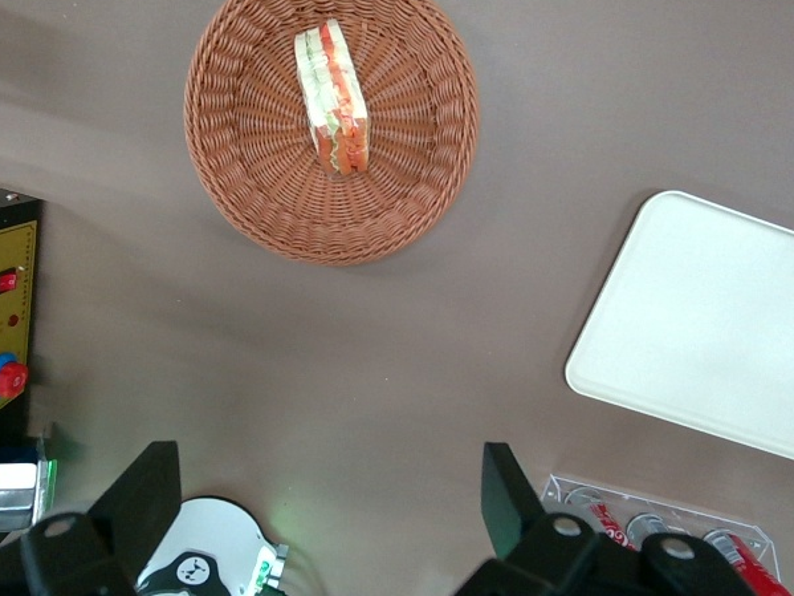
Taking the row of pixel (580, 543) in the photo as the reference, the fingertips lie above it.
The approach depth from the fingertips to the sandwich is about 320 millimeters.
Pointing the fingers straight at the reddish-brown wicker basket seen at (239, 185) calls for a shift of 131 millimeters left and 93 millimeters up.
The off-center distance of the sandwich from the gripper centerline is 21 millimeters left.
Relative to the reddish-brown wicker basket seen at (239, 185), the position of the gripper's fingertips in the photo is lower.
